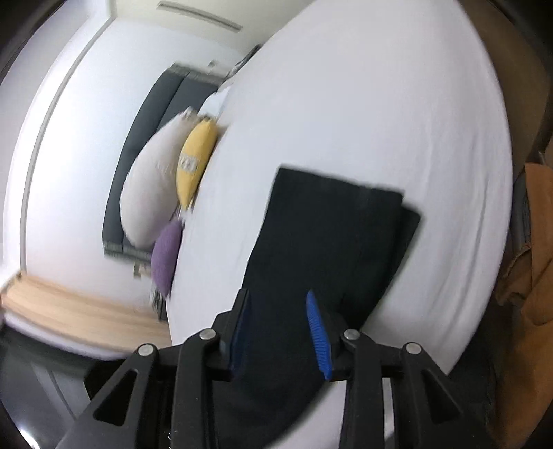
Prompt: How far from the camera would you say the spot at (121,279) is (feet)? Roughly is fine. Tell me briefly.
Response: It's roughly 8ft from the lens.

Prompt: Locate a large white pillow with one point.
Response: (151,186)

